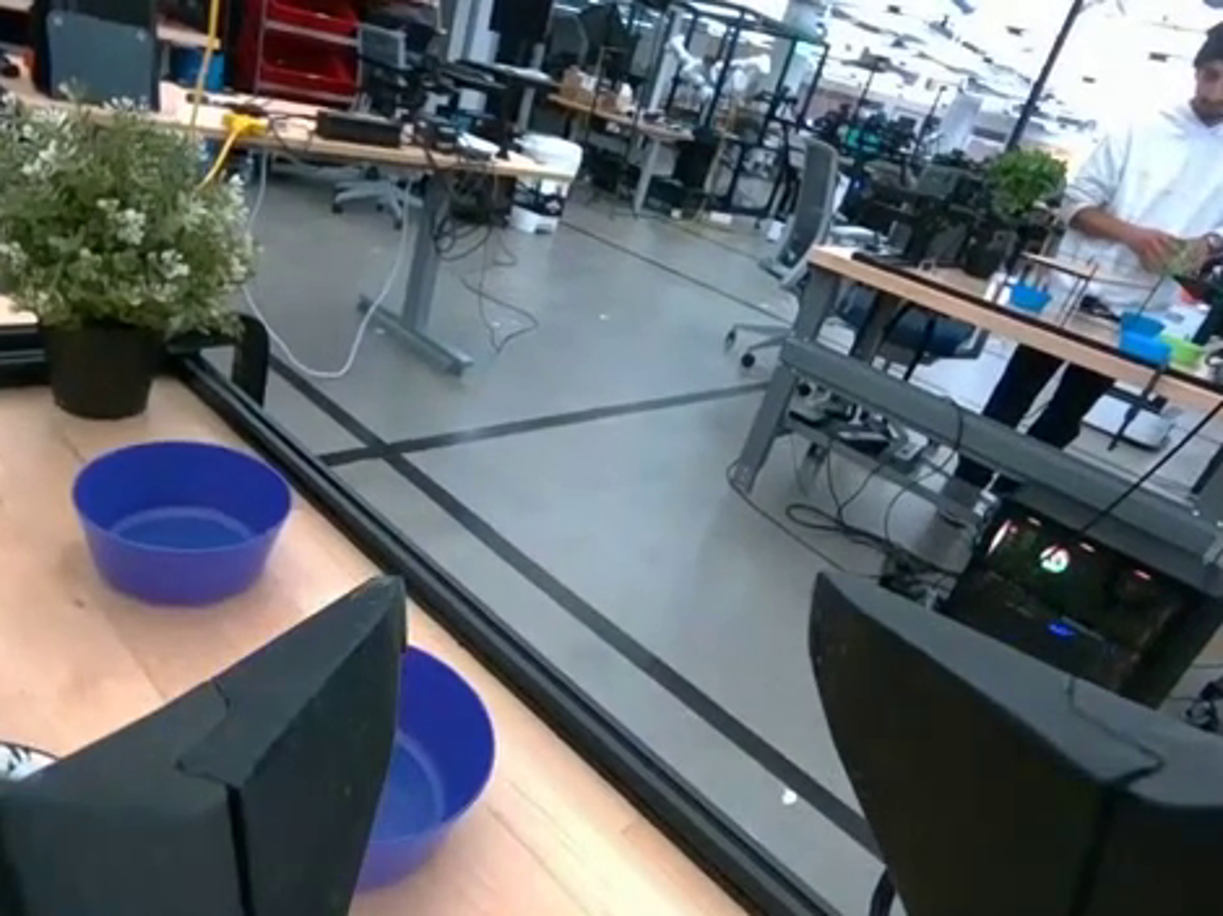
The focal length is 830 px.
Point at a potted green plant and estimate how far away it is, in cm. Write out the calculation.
Position in the image: (94, 232)
Opposite edges: (12, 301), (200, 165)
Span in pixels = sqrt((200 - 12)**2 + (301 - 165)**2) = 232 px
Real span ~ 14.8 cm
Depth = focal length * real span / span in pixels = 830 * 14.8 / 232 = 52.9 cm
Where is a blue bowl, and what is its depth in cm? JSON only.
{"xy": [183, 500], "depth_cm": 53.4}
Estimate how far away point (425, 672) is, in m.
0.408
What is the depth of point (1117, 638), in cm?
204.3
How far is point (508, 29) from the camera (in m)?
4.859
